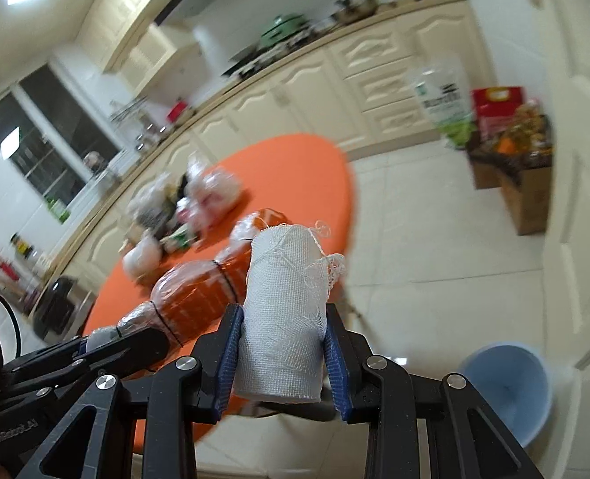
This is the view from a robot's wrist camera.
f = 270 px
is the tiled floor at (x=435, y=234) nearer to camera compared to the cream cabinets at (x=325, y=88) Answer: yes
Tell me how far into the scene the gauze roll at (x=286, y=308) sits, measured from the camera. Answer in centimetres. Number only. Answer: 11.0
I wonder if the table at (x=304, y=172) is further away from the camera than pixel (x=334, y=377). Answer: yes
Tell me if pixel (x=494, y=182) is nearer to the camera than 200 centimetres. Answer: yes
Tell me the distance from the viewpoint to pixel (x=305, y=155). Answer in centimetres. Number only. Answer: 37.4
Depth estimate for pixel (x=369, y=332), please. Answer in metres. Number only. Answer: 0.881
